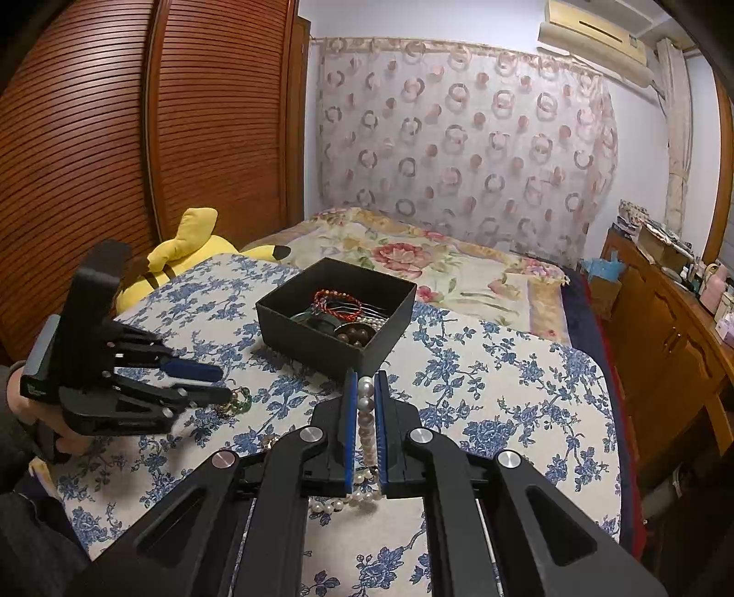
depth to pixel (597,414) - 223 millimetres
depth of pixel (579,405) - 238 millimetres
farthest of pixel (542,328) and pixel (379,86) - pixel (379,86)
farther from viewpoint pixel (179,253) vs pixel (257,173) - pixel (257,173)
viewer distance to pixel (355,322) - 307 millimetres
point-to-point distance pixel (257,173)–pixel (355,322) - 1125 millimetres
